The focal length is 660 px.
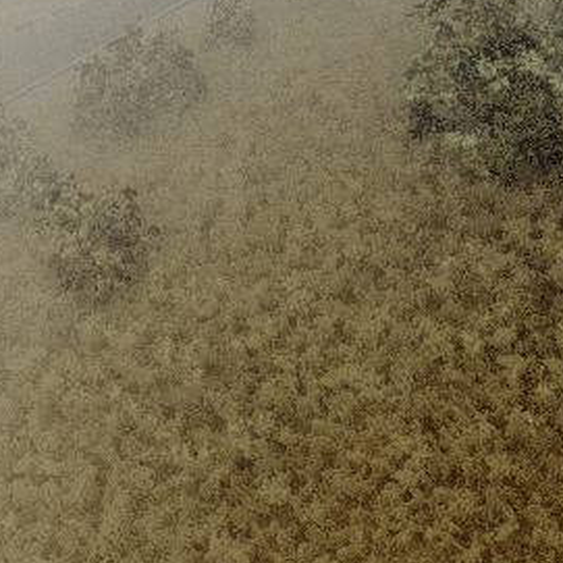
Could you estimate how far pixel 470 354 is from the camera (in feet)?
41.2

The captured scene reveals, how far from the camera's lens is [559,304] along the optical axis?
12954mm

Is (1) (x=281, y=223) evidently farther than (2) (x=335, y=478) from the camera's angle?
Yes

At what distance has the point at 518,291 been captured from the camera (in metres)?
13.4

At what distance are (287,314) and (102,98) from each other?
10445 millimetres

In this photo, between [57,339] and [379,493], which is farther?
[57,339]

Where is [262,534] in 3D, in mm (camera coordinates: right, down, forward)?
(-346, 4024, 11394)

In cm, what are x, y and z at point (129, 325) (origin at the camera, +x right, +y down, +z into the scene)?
(-355, 92, 1545)

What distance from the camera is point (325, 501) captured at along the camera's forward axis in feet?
37.9

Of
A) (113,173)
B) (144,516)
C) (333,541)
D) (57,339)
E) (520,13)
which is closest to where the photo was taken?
(333,541)

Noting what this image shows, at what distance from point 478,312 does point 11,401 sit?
9908 mm

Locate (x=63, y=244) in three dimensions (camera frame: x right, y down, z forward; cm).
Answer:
(-509, -94, 1519)

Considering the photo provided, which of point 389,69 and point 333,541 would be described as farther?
point 389,69

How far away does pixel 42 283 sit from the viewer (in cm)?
1721

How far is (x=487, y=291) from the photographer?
13.8 m

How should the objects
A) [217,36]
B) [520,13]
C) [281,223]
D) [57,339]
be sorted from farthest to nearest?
[217,36], [281,223], [57,339], [520,13]

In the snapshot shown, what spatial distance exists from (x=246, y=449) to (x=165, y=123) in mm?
13445

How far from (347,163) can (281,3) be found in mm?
11390

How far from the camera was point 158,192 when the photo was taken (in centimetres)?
1855

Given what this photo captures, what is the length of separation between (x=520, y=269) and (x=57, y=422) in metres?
9.80

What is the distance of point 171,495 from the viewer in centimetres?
1249

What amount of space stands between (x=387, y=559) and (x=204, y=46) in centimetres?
1971

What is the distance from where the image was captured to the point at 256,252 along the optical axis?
16.1 metres
